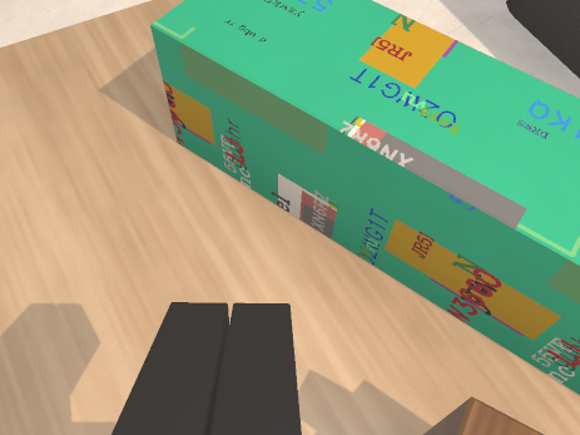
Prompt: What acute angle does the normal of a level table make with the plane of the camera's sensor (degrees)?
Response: 58 deg

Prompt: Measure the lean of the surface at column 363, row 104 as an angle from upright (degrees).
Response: 90 deg

